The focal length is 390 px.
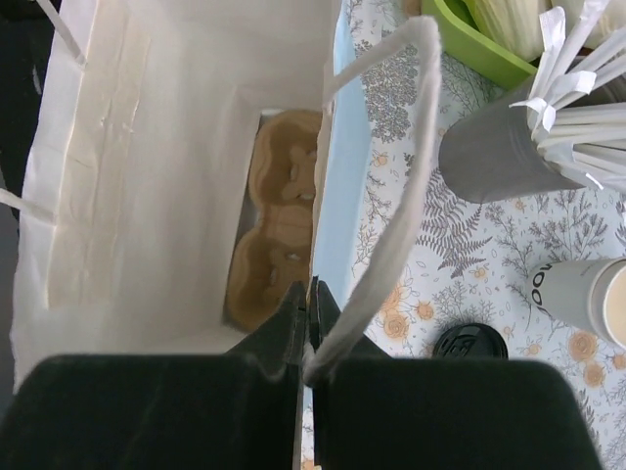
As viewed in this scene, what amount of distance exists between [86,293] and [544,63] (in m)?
0.332

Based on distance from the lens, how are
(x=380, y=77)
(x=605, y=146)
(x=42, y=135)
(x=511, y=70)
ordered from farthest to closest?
(x=380, y=77)
(x=511, y=70)
(x=605, y=146)
(x=42, y=135)

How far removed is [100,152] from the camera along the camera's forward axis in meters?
0.217

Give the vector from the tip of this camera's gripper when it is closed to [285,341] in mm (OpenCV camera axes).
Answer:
(-5, 4, -62)

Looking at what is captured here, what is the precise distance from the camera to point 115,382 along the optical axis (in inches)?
1.28

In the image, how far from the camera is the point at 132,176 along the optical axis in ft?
0.817

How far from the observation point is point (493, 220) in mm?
458

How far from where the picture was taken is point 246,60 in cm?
30.5

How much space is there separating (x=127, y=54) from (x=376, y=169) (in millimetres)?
283

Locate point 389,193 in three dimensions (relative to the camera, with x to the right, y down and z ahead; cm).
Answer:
(8.8, -5.3, 44.4)

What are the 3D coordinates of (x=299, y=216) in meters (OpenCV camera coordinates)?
(-0.013, -0.022, 0.382)

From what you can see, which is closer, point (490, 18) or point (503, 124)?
point (503, 124)

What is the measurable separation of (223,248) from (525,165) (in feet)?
0.913

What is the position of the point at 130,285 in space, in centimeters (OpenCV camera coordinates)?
(-12.0, 3.0, 25.1)

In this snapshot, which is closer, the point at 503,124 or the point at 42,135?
the point at 42,135

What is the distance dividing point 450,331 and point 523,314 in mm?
101

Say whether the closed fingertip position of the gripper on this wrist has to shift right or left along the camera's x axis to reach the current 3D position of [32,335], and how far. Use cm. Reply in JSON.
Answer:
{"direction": "left", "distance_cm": 12.3}

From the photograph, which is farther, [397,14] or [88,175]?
[397,14]

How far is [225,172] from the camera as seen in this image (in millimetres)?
363

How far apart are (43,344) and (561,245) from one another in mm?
522

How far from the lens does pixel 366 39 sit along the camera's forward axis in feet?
1.446

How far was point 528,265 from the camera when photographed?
464mm

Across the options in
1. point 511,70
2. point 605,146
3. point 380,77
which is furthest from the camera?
point 380,77

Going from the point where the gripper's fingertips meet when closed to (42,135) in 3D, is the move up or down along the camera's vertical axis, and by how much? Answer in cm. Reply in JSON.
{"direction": "up", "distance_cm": 7.1}

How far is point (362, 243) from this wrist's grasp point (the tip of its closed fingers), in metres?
0.297

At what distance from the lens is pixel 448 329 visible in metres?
0.452

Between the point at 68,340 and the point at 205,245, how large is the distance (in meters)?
0.165
